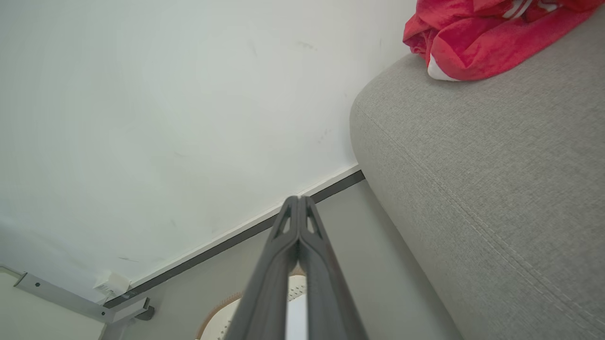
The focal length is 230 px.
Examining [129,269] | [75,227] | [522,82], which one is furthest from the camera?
[129,269]

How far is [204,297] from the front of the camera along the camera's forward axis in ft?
2.468

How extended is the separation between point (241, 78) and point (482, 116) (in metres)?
0.483

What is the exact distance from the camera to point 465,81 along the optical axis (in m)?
0.262

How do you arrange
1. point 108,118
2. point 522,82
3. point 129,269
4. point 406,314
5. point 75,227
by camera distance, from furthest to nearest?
point 129,269 > point 75,227 > point 108,118 > point 406,314 > point 522,82

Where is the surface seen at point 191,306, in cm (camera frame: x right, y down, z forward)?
(-36.6, 39.1, 75.3)

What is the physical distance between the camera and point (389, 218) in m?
0.611

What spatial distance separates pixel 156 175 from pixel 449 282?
719 mm

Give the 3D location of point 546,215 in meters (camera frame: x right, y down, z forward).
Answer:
(0.168, 0.019, 0.151)

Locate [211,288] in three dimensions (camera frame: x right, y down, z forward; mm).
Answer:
(-305, 336, 767)

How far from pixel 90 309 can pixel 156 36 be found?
0.882 meters

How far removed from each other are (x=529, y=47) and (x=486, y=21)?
5.2 centimetres

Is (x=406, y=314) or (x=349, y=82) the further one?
(x=349, y=82)

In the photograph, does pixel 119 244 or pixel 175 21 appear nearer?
pixel 175 21

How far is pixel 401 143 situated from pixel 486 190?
0.409 ft

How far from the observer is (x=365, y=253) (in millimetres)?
577

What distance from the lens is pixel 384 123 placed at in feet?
1.113

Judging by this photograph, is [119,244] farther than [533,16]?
Yes

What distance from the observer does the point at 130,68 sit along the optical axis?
1.612ft

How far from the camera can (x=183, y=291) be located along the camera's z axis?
0.826 meters

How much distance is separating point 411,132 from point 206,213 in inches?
26.41

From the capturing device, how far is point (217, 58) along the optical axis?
504 mm

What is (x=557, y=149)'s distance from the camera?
6.39 inches
